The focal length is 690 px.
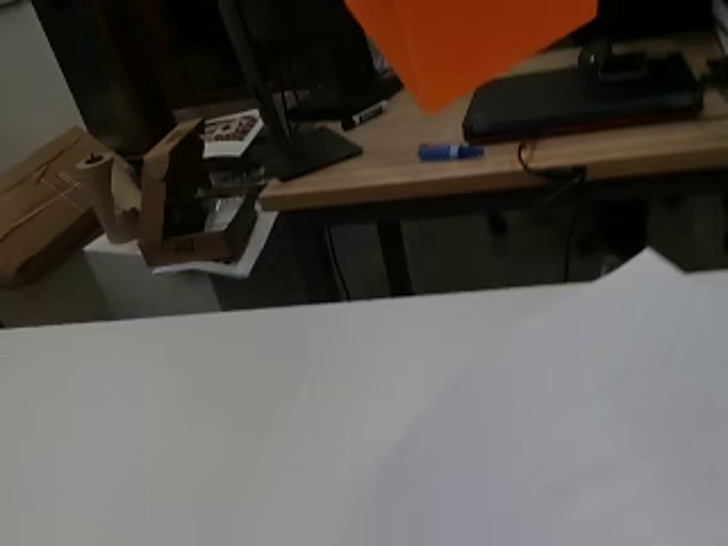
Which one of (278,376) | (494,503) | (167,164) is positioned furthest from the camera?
(167,164)

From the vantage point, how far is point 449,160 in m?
1.131

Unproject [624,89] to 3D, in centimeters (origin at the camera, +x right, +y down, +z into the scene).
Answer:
(41.9, -30.0, 113.6)

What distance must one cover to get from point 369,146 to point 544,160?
0.332 meters

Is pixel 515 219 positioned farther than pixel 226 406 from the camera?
Yes

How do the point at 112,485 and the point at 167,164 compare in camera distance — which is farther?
the point at 167,164

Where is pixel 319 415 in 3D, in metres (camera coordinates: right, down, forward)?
(-0.034, 0.102, 0.494)

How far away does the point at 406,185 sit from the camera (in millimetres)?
1106

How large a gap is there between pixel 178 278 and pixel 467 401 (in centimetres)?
119.5

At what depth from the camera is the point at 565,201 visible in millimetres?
1068

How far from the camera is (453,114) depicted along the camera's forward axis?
1288 mm

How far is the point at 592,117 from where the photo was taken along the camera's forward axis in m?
1.104

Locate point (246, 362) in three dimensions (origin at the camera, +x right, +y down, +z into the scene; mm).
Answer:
(-98, 73, 563)

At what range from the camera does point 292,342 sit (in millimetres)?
573

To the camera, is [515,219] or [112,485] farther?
[515,219]

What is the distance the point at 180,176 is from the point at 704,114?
1015mm

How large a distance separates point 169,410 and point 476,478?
9.84 inches

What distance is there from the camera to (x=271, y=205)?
1.179 meters

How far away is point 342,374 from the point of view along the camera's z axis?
525 millimetres

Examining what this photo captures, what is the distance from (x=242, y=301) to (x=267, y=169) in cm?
42.9

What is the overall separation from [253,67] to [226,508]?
0.966 m

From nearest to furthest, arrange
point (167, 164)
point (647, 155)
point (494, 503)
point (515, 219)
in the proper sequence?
point (494, 503) → point (647, 155) → point (167, 164) → point (515, 219)

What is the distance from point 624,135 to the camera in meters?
1.068
